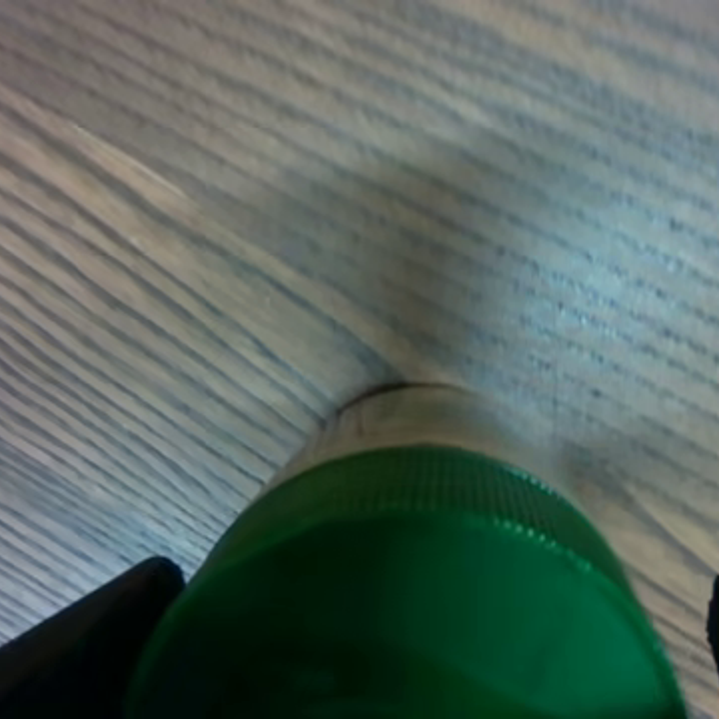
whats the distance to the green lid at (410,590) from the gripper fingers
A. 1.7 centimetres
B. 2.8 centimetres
B.
